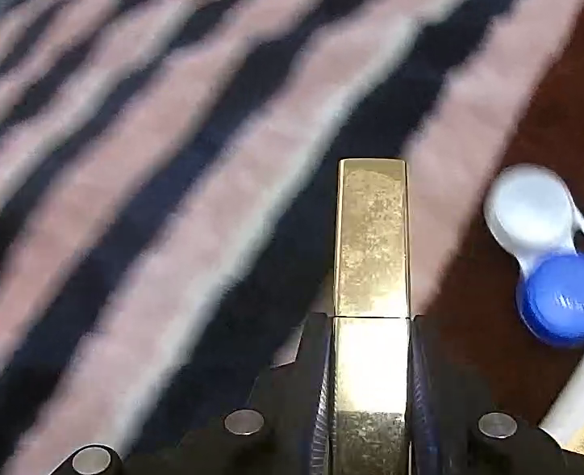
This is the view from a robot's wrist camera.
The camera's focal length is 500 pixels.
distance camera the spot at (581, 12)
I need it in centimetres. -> ~21.2cm.
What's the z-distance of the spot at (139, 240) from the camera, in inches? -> ~7.8in.
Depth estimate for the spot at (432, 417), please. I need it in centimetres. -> ~8.1cm.
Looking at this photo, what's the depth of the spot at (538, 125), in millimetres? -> ~177mm.
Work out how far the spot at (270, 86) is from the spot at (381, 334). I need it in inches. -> ~5.9in.
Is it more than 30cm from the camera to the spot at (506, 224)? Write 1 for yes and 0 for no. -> 0
